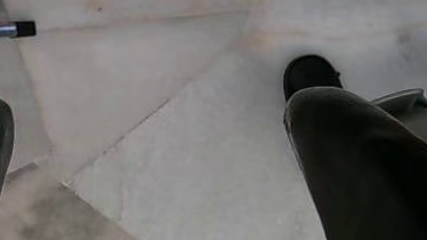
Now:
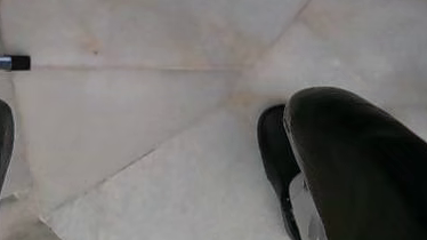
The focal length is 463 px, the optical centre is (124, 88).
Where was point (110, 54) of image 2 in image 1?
[114, 9]
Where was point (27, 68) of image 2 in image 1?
[33, 33]
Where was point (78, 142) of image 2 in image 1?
[91, 102]
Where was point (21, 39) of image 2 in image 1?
[23, 5]
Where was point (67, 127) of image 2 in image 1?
[80, 88]
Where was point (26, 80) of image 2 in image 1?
[33, 46]
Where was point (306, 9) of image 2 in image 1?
out of view
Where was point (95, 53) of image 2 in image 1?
[99, 9]
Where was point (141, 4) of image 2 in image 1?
out of view
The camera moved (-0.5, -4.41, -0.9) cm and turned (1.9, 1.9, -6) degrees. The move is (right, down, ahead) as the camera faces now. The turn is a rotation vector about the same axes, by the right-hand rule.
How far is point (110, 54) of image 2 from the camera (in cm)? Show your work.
Same point in image 1: (114, 9)
Lens distortion: small
Corrected for the turn = (114, 9) rotated by (-1.9, -1.9, 6) degrees = (106, 23)
Disparity in y = 23 − 54 = -31 px
Pixels from centre = 23 − 88 = -65 px
Depth = (focal length × move down − pixels from centre × move ahead) ÷ disparity = (463 × (-4.41) − (-65) × (-0.9)) ÷ (-31) = (-2041.83 − 58.5) ÷ (-31) = -2100.33 ÷ (-31) = 67.8 cm
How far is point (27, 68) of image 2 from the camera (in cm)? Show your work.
Same point in image 1: (33, 33)
Lens distortion: small
Corrected for the turn = (33, 33) rotated by (-1.9, -1.9, 6) degrees = (23, 38)
Disparity in y = 38 − 68 = -30 px
Pixels from centre = 38 − 88 = -50 px
Depth = (focal length × move down − pixels from centre × move ahead) ÷ disparity = (463 × (-4.41) − (-50) × (-0.9)) ÷ (-30) = (-2041.83 − 45) ÷ (-30) = -2086.83 ÷ (-30) = 69.6 cm
